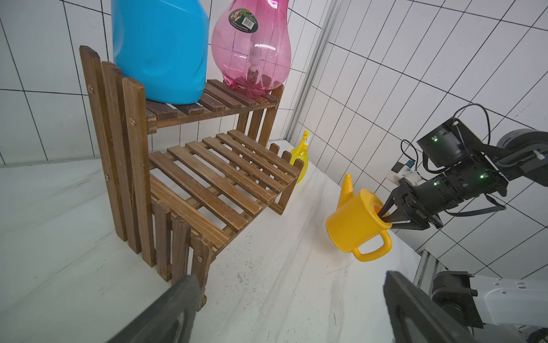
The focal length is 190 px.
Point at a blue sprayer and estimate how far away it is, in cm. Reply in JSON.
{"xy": [160, 30], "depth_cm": 18.9}
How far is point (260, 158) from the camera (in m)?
0.420
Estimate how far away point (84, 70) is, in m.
0.202
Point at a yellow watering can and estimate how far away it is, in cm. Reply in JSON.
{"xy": [354, 224], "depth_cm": 40.3}
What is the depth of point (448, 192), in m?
0.327
